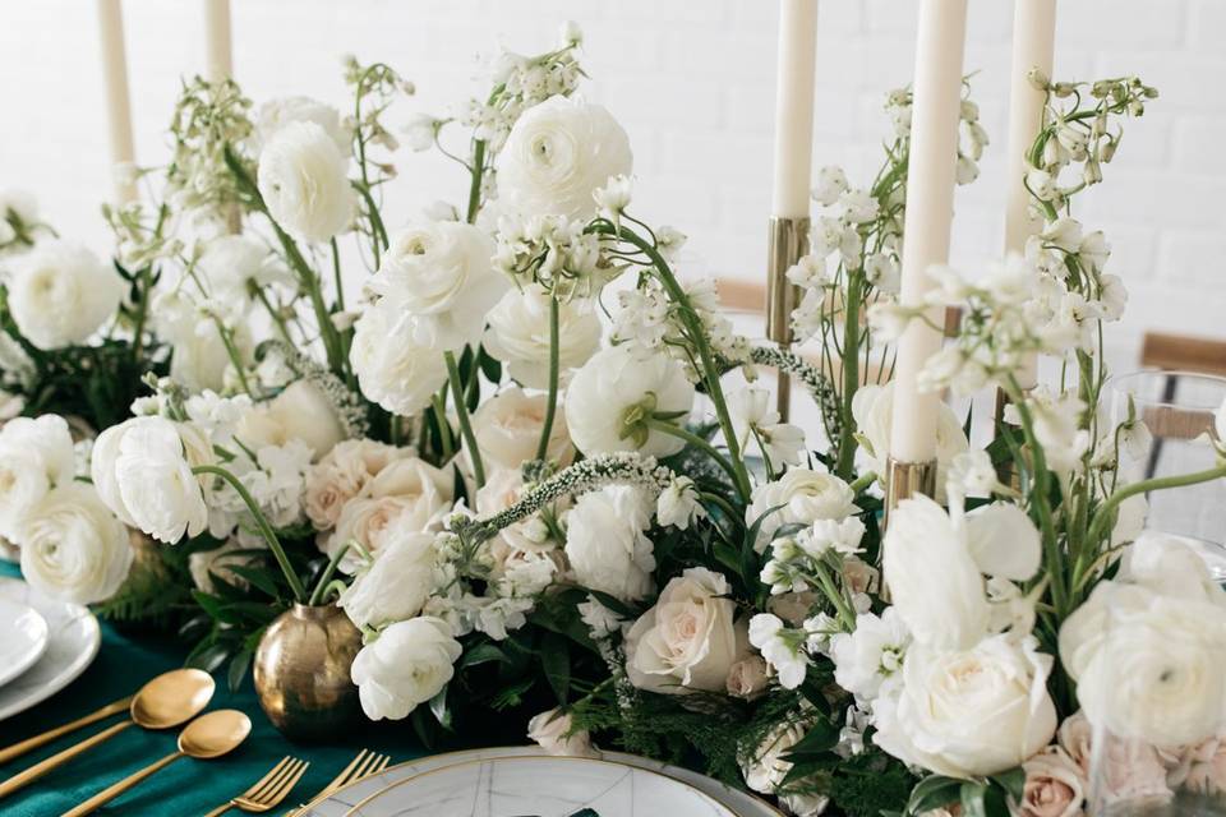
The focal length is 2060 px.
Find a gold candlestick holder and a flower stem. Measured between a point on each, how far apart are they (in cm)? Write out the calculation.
Gold candlestick holder: pixel (784, 290), depth ~ 122.3 cm
Flower stem: pixel (552, 381), depth ~ 118.2 cm
Difference in the image plane ~ 14.7 cm
Depth difference = 122.3 - 118.2 = 4.1 cm
Total distance = sqrt(difference in the image plane**2 + depth difference**2) = sqrt(14.7**2 + 4.1**2) = 15.3 cm
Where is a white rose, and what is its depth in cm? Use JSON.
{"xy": [969, 709], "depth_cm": 96.4}
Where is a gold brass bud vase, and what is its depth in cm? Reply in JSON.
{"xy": [308, 672], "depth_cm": 119.3}
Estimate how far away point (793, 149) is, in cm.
120.4
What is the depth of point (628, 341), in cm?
113.7
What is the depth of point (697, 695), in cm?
113.7
